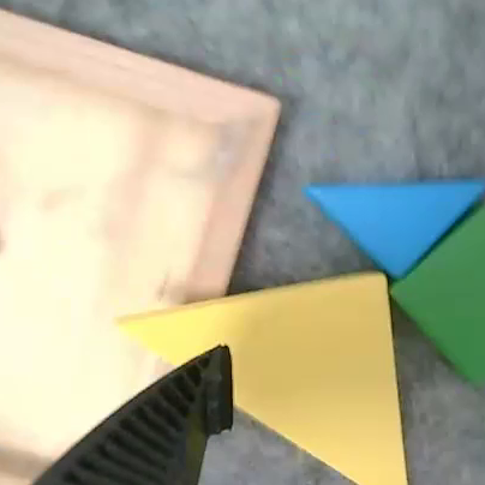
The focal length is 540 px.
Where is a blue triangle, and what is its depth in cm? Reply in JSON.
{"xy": [401, 211], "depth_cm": 14.1}
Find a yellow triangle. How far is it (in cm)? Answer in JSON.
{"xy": [323, 364], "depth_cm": 14.3}
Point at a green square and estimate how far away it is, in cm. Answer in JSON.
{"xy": [479, 292], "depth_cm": 14.3}
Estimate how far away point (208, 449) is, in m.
0.15
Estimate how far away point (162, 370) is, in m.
0.15
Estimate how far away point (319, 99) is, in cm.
14.6
